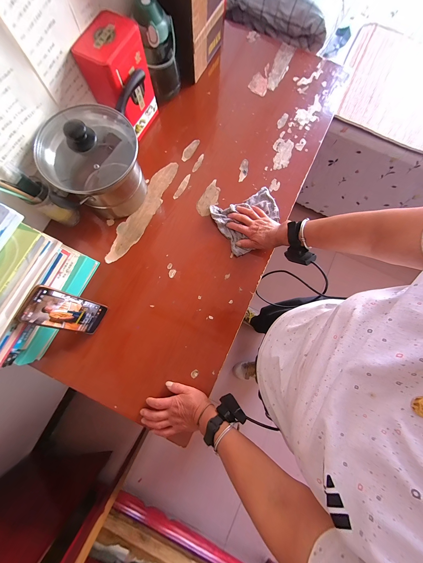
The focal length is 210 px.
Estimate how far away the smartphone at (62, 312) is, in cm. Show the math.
Edges: (26, 302), (99, 324)
Physical span parallel to the image plane ≈ 16.8 cm
Apparent span = √((99 - 26)² + (324 - 302)²) = 76 px
Distance from the camera = focal length · physical span / apparent span = 210 · 16.8 / 76 = 46.4 cm
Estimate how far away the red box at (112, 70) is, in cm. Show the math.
Edges: (93, 20), (149, 126)
Physical span parallel to the image plane ≈ 31.5 cm
Apparent span = √((149 - 93)² + (126 - 20)²) = 120 px
Distance from the camera = focal length · physical span / apparent span = 210 · 31.5 / 120 = 55.1 cm
